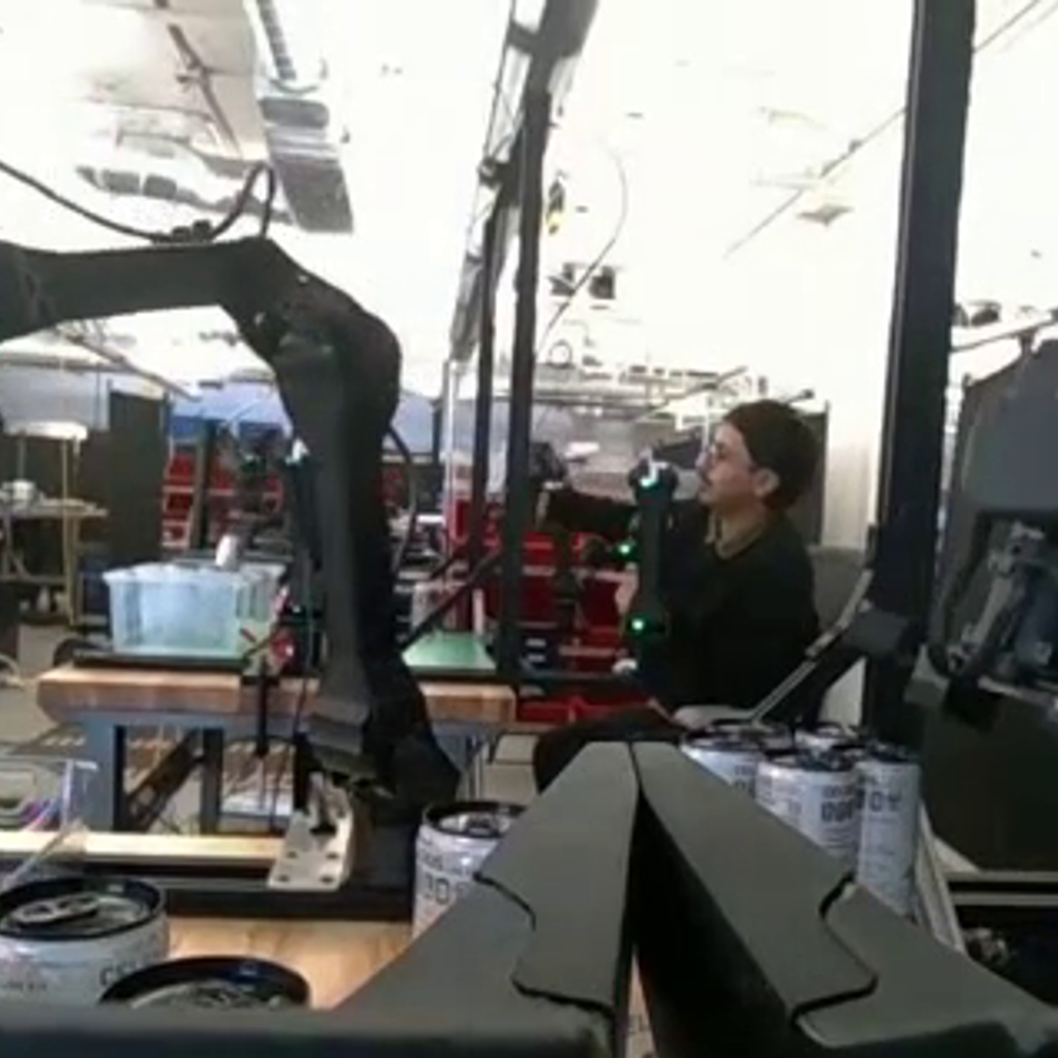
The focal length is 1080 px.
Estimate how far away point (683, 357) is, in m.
5.16
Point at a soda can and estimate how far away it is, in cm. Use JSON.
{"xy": [74, 929], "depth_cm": 32.7}
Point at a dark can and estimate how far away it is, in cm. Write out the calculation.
Location: (177, 979)
Edge pixels: (124, 981), (304, 981)
Span in the image = 304 - 124 = 180 px
Real span ≈ 4.9 cm
Depth = focal length × real span / span in the image = 1080 × 4.9 / 180 = 29.4 cm
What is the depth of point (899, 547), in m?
0.78
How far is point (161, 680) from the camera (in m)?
1.89
